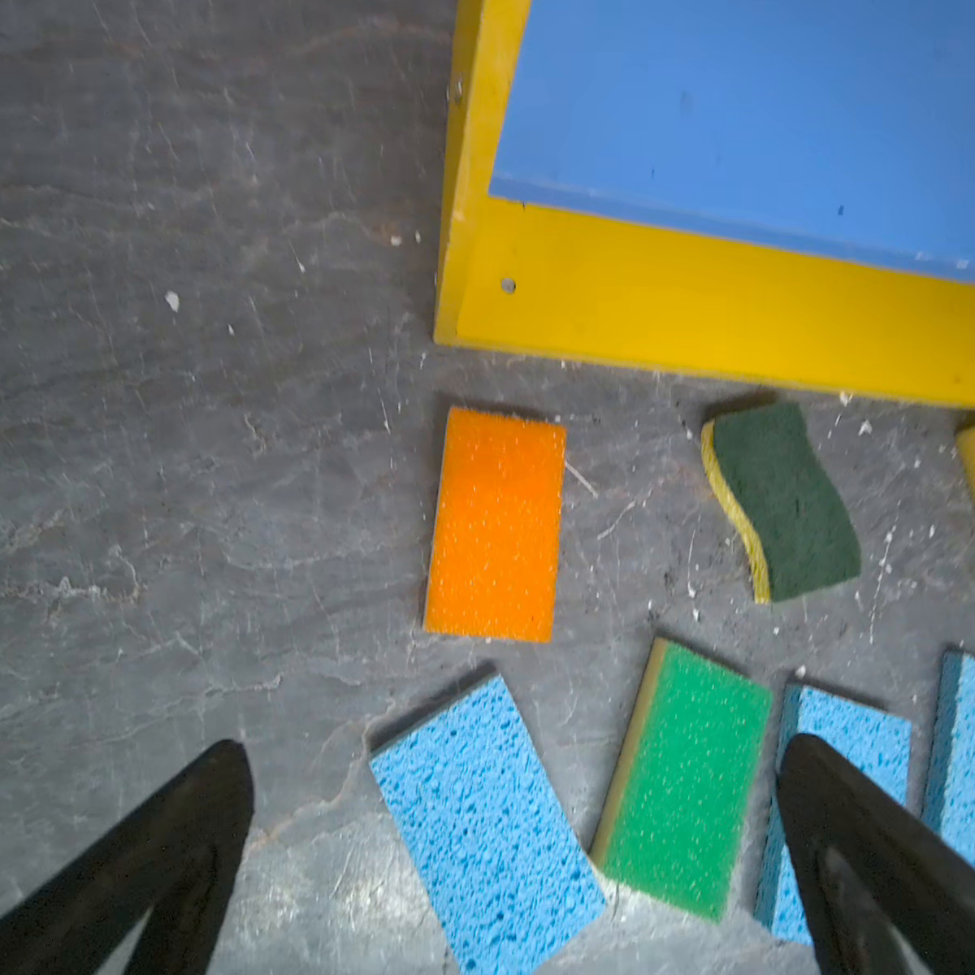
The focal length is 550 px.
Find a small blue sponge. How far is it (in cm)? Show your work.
Location: (499, 858)
Opposite edges: (417, 868), (559, 802)
Apparent size = sqrt((559 - 417)^2 + (868 - 802)^2) = 157 px
True size ≈ 7.5 cm
Depth = focal length * true size / apparent size = 550 * 7.5 / 157 = 26.3 cm
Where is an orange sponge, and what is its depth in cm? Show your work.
Location: (499, 496)
Opposite edges: (436, 519), (559, 532)
Apparent size = sqrt((559 - 436)^2 + (532 - 519)^2) = 124 px
True size ≈ 6.8 cm
Depth = focal length * true size / apparent size = 550 * 6.8 / 124 = 30.2 cm
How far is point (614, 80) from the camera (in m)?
0.219
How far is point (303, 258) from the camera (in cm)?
32.7
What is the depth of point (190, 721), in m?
0.268
